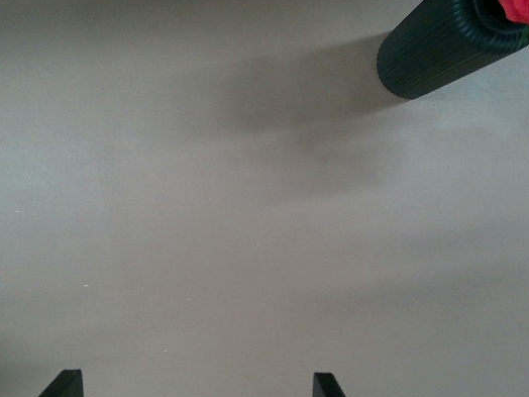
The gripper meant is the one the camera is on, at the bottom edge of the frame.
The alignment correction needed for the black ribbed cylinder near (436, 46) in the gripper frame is 0.226 m right and 0.228 m up.
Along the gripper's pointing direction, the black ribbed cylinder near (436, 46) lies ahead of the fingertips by 0.257 m.
